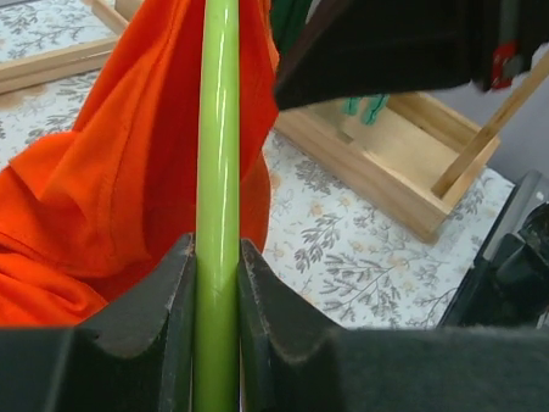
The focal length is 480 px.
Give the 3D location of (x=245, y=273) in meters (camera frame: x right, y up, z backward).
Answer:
(-0.007, -0.016, -0.111)

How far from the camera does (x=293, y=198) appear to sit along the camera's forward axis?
57.5 cm

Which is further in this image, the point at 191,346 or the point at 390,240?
the point at 390,240

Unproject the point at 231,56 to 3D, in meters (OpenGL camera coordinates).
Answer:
(-0.013, 0.046, -0.146)

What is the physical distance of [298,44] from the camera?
0.707ft

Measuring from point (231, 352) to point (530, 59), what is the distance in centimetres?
15.6

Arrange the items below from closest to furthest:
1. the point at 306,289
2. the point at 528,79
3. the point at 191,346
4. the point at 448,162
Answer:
the point at 191,346 → the point at 306,289 → the point at 528,79 → the point at 448,162

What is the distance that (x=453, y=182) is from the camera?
0.644 meters

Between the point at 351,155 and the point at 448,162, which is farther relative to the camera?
the point at 448,162

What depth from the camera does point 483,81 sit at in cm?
19.5

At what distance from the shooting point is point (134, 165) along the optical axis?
0.225 m

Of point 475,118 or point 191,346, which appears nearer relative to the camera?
point 191,346

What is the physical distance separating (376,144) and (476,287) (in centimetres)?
23.7

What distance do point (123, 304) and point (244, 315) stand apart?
2.3cm

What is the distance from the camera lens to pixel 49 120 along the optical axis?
1.718 ft

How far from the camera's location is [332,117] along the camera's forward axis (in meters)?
0.711

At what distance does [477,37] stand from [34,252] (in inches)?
9.25

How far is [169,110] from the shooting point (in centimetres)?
21.8

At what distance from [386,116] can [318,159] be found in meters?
0.193

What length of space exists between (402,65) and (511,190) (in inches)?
24.33

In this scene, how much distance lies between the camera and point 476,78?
19.7 centimetres

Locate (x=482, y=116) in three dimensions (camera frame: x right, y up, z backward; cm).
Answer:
(32.4, 14.1, -78.1)

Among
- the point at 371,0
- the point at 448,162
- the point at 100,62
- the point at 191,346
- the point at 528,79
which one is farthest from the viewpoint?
the point at 448,162
